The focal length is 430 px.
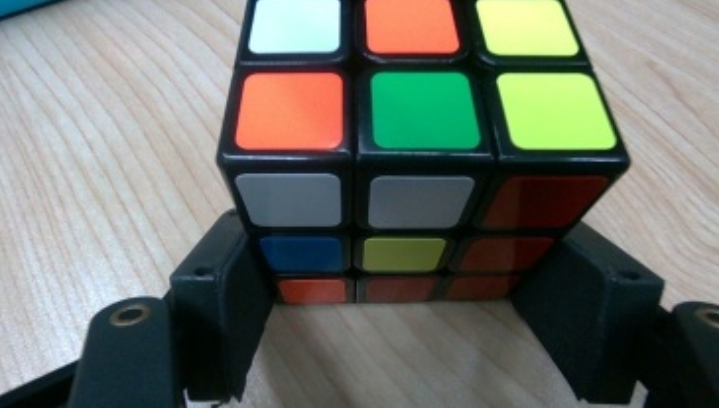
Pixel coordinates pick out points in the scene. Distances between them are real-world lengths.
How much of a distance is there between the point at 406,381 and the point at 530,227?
0.162 feet

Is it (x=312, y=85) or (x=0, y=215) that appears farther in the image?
(x=0, y=215)

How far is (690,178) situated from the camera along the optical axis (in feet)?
0.408

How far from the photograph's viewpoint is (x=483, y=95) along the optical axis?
5.7cm

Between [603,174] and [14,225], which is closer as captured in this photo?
[603,174]

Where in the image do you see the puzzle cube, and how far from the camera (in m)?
(406, 135), 0.052 m

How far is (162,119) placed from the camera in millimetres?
134

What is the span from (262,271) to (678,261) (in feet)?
0.345

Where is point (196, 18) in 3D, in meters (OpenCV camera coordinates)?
(-0.061, -0.069, 0.159)

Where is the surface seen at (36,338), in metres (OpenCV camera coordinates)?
(-0.077, 0.032, 0.098)

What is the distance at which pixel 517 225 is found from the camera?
0.064 metres

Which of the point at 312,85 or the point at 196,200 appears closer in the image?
the point at 312,85

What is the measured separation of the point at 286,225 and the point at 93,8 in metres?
0.155

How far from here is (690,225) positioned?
0.116 m

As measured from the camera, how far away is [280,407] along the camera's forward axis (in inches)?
3.59

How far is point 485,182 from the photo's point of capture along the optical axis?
5.4cm

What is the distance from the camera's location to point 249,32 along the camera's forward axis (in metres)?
0.061
